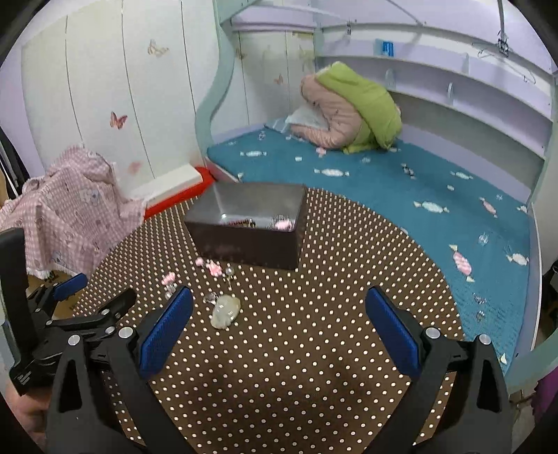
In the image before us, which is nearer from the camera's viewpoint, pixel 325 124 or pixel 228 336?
pixel 228 336

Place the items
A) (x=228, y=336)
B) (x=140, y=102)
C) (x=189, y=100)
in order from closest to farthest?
1. (x=228, y=336)
2. (x=140, y=102)
3. (x=189, y=100)

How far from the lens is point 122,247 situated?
32.7cm

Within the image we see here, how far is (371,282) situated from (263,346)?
145 mm

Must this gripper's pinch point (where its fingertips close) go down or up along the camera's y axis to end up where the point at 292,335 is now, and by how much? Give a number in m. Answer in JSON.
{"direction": "down", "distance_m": 0.075}

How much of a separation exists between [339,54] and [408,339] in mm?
1954

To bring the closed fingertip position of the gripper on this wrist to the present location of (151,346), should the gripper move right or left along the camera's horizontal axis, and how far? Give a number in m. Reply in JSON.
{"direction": "left", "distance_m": 0.049}

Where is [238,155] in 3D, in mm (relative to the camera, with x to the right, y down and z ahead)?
(-245, -435, 1246)

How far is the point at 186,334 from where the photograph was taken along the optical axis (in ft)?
0.682

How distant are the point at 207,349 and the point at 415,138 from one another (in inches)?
65.36

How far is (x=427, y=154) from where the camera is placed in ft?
3.704

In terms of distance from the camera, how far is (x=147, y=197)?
3.608 feet

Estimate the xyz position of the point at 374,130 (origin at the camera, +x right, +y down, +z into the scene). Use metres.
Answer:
(0.545, -0.551, 1.050)

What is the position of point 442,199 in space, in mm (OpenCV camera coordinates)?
(754, -127, 776)

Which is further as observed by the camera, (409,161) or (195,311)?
(409,161)

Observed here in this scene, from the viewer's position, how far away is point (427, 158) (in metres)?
1.095

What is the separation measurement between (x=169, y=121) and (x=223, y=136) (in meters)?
0.424

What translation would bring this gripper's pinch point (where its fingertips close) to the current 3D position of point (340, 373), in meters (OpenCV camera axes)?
(0.058, 0.103, 0.036)

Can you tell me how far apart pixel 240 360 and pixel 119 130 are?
1445 mm

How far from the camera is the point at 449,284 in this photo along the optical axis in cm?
47.8

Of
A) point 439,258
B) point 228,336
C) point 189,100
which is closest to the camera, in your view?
point 228,336

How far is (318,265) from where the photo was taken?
0.269 m

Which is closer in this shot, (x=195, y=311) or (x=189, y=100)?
(x=195, y=311)

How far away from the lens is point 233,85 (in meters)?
1.266

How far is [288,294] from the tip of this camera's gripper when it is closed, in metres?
0.120

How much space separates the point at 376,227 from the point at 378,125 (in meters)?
1.021

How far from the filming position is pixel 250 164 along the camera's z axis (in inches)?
44.97
